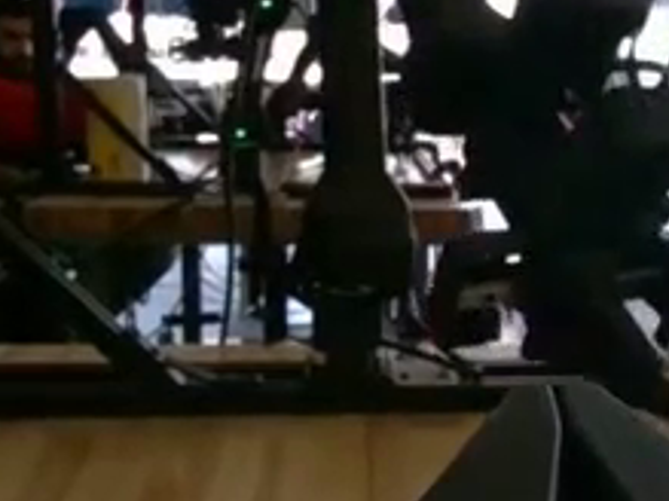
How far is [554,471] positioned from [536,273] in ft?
1.144

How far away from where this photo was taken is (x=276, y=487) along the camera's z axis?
0.623m

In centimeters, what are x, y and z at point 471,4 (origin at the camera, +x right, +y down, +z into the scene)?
(7.7, -13.5, 54.0)

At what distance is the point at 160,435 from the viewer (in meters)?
0.713

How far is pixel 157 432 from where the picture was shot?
28.35 inches

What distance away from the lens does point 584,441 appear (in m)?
0.086

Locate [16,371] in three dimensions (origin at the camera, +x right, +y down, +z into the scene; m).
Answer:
(-0.238, 0.093, 0.799)

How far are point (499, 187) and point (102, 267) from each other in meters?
1.466

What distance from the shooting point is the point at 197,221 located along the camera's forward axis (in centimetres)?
174.5

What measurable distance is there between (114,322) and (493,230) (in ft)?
1.295

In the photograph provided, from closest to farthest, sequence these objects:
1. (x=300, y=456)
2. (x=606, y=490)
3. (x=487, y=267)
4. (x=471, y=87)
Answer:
(x=606, y=490) → (x=487, y=267) → (x=471, y=87) → (x=300, y=456)

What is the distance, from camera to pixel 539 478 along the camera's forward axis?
0.078 metres

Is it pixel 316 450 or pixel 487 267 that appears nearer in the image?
pixel 487 267

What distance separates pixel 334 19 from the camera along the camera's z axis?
0.719 meters

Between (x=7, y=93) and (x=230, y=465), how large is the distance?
57.11 inches

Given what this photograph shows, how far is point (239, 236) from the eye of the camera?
5.798 feet

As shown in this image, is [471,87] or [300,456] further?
[300,456]

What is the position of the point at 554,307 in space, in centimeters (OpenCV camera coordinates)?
(9.5, 2.4, 41.9)

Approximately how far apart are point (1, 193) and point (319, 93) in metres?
1.218

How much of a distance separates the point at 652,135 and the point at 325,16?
350 mm

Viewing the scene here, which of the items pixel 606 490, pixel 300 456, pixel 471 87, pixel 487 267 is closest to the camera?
pixel 606 490

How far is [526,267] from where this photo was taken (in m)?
0.424

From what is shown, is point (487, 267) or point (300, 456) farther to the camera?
point (300, 456)
